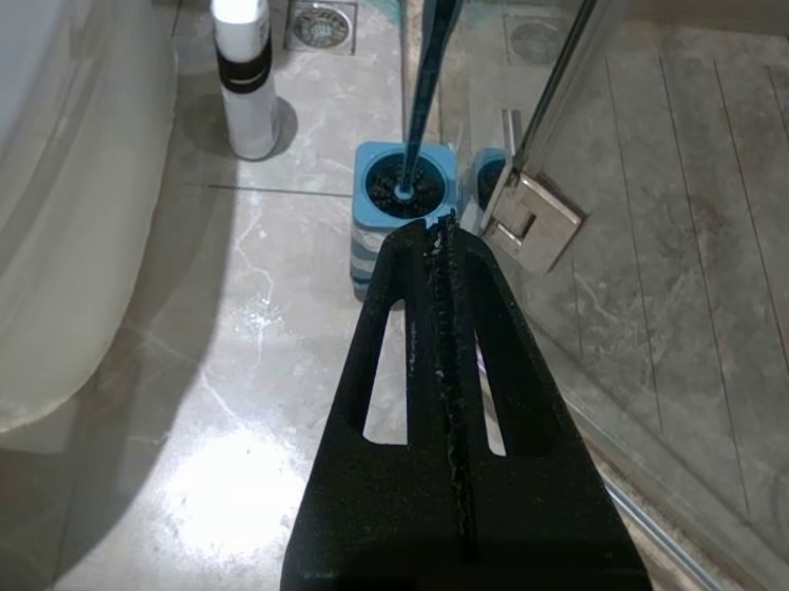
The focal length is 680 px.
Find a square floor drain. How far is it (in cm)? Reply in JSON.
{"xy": [318, 31], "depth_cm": 93.8}
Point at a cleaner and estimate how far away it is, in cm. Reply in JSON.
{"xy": [239, 6], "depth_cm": 65.0}
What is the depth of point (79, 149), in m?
0.557
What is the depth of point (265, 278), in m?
0.775
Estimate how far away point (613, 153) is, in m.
0.403
